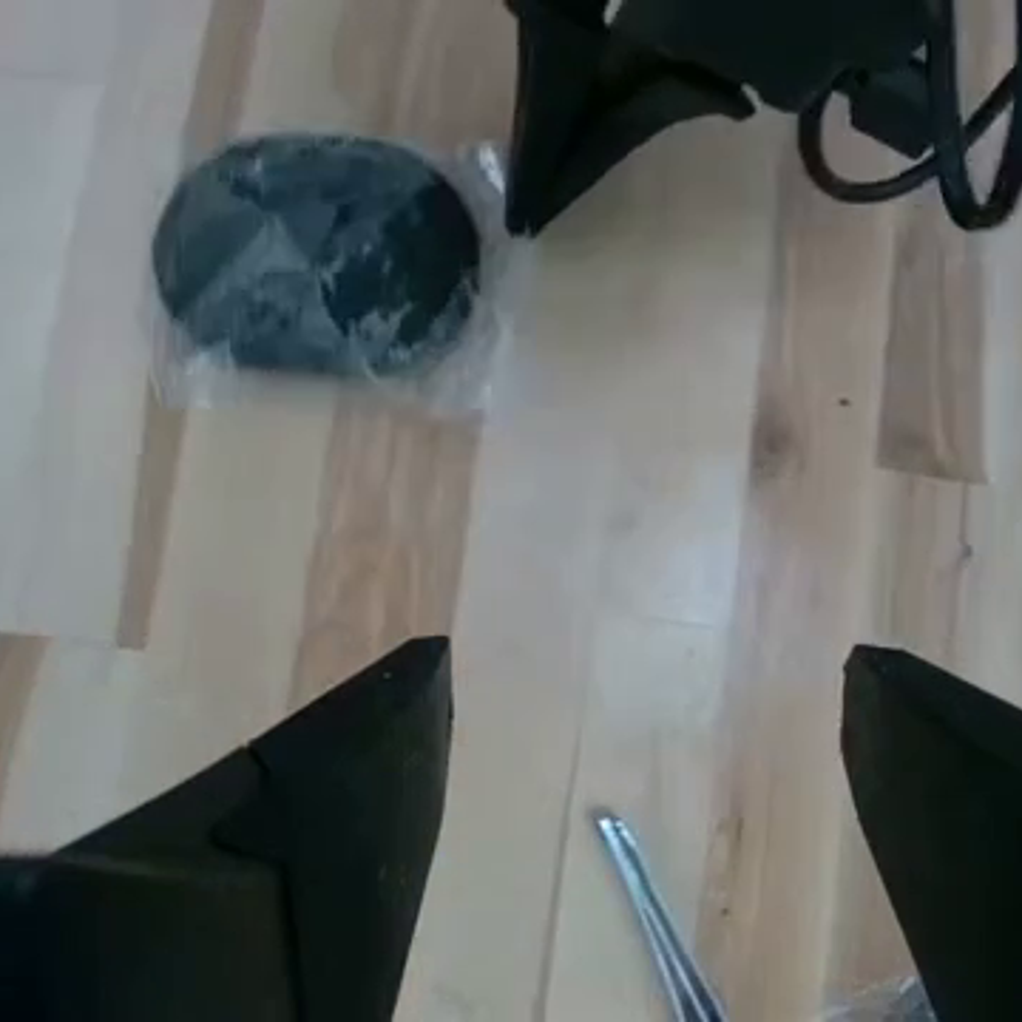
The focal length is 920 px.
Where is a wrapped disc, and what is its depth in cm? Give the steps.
Pixel: (325, 262)
Edge pixels: (150, 262), (516, 283)
Size in pixels = sqrt((516 - 150)^2 + (283 - 262)^2) = 367 px
Actual size ≈ 11.2 cm
Distance = focal length * actual size / size in pixels = 920 * 11.2 / 367 = 28.1 cm
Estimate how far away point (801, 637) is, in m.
0.299
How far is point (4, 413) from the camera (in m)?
0.274
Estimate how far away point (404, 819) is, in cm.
8.6
